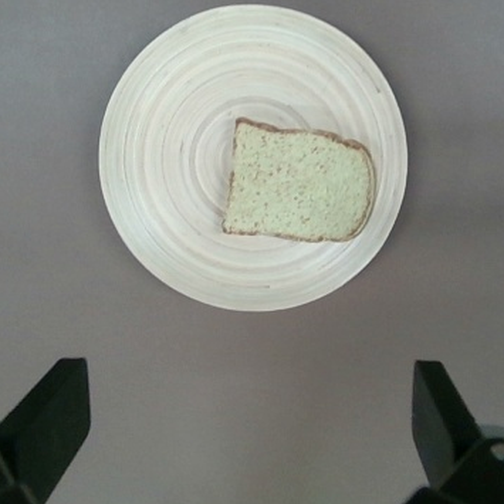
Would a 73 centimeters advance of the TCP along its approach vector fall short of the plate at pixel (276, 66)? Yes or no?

No.

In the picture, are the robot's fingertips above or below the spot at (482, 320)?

Below.

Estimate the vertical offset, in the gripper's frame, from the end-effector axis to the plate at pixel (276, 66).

14.5 centimeters up.

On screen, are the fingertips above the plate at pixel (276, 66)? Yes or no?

No.

